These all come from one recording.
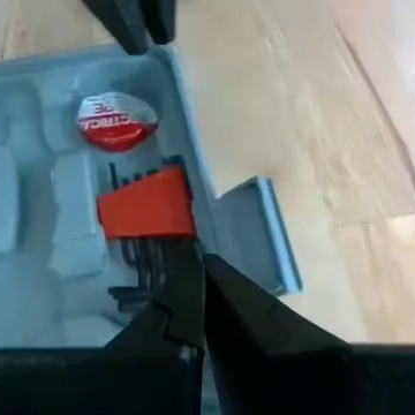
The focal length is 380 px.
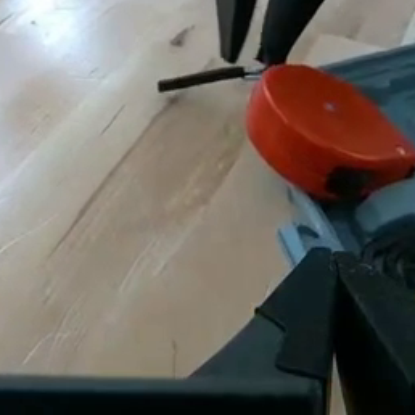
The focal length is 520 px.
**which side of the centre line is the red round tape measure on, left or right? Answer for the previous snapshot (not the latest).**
left

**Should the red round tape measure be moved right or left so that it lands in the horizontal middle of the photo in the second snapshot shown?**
left

